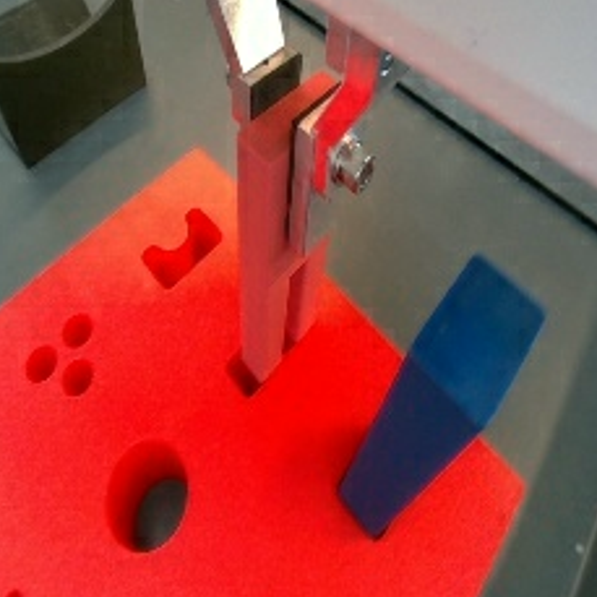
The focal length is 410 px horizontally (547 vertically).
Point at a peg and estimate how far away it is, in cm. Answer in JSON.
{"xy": [444, 400], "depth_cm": 9.4}
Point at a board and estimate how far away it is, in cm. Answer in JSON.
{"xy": [238, 465], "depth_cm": 18.2}
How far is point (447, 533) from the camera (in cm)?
17.2
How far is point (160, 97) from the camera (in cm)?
36.7
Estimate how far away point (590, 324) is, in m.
0.27
